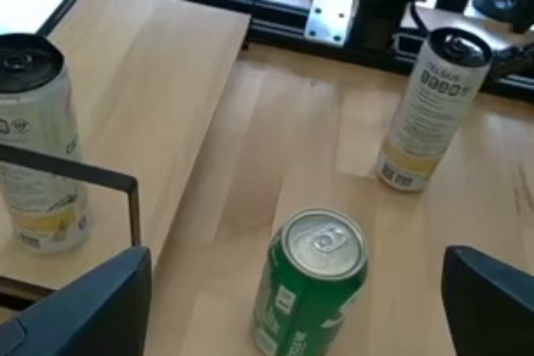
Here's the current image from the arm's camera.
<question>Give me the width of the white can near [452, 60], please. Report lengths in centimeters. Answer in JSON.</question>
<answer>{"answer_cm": 5.1}</answer>
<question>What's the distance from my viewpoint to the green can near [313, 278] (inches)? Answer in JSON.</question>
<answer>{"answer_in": 13.3}</answer>
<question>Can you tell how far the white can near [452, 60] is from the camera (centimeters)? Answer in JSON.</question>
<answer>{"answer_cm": 43.6}</answer>
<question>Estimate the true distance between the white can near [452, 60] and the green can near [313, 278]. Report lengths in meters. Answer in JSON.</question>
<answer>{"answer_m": 0.217}</answer>
